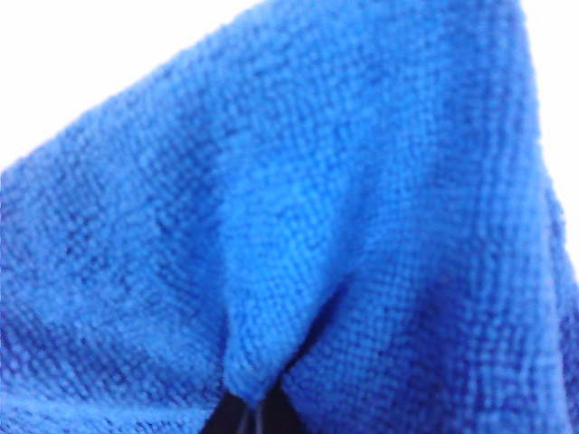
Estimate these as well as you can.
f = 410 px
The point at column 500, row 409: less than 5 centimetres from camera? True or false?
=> false
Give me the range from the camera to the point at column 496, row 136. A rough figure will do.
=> 7 centimetres
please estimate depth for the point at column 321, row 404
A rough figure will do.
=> 9 centimetres
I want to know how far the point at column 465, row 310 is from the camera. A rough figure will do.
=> 8 centimetres
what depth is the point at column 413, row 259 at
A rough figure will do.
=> 8 centimetres
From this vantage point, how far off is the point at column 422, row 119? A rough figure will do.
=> 8 centimetres
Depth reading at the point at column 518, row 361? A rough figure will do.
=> 7 centimetres
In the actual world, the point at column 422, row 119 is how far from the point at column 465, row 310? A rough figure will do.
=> 4 centimetres
